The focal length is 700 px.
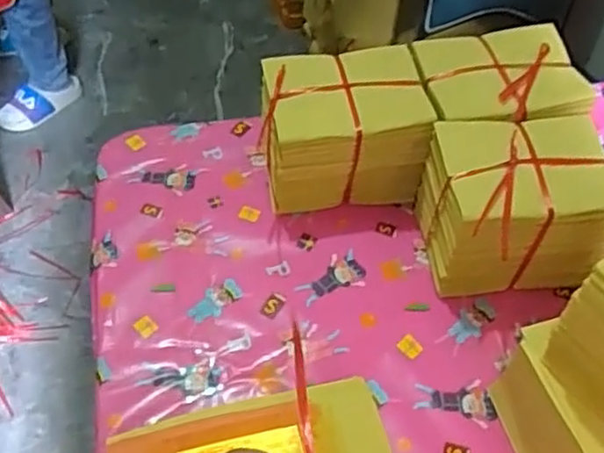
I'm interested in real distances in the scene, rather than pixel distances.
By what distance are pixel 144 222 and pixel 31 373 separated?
0.847 meters

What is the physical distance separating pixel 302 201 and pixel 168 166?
6.47 inches

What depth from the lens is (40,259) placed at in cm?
158.4

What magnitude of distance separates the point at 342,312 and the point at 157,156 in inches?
11.49

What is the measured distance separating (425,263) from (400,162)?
110 mm

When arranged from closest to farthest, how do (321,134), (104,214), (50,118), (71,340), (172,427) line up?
(172,427) → (321,134) → (104,214) → (71,340) → (50,118)

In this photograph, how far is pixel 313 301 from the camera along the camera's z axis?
0.699 m

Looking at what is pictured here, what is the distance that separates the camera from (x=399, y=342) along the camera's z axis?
0.677 m

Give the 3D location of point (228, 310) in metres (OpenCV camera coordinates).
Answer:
(-0.073, 0.083, 0.694)

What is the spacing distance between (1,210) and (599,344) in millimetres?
1479

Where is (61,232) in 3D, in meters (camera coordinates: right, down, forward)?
(-0.561, 0.013, 1.631)

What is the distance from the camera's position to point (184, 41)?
1.976 m

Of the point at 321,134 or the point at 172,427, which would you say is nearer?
the point at 172,427

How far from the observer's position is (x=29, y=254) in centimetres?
158.5

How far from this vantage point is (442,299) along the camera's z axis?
708 millimetres

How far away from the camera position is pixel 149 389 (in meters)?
0.643

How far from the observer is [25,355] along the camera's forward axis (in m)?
1.452

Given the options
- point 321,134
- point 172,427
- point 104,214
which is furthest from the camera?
point 104,214

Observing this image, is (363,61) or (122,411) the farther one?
(363,61)

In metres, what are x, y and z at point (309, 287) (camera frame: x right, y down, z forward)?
(0.007, 0.061, 0.707)

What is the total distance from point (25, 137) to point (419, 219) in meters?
1.379

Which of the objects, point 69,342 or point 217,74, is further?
point 217,74

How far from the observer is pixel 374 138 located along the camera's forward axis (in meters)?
0.693
